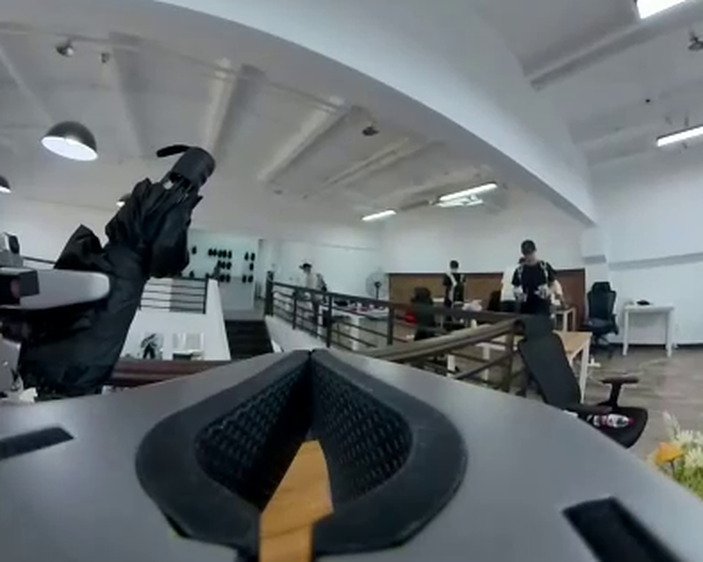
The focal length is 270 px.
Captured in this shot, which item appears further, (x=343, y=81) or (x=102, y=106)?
(x=102, y=106)

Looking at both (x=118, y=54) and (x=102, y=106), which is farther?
(x=102, y=106)

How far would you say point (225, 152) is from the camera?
184.93 inches

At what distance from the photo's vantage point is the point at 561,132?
2.838m

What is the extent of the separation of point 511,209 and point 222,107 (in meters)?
5.944

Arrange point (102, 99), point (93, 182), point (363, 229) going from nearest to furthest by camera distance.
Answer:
point (102, 99), point (93, 182), point (363, 229)

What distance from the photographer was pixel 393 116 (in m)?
1.306

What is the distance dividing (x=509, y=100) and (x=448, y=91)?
1090 mm

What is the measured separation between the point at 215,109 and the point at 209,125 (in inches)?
21.66

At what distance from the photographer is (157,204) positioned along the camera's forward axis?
8.79 inches

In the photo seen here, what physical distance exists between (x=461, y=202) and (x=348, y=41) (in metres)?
4.800

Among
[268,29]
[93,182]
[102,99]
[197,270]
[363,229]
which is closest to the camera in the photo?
[268,29]

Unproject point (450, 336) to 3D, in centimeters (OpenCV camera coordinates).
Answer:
(51.4, 29.8, 142.2)

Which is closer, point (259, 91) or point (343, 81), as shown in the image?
point (343, 81)

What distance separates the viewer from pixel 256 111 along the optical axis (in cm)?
340.1

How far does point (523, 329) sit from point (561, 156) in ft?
8.202

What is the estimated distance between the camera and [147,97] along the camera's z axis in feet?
8.775

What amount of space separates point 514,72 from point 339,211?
5.778m

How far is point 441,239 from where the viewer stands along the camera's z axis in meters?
6.732

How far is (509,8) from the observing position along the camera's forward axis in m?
1.537

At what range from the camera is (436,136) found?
1.503 metres

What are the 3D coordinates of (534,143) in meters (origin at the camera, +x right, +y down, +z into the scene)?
(1.807, -1.209, 2.150)

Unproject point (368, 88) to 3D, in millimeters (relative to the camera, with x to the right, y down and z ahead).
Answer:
(102, -890, 1058)
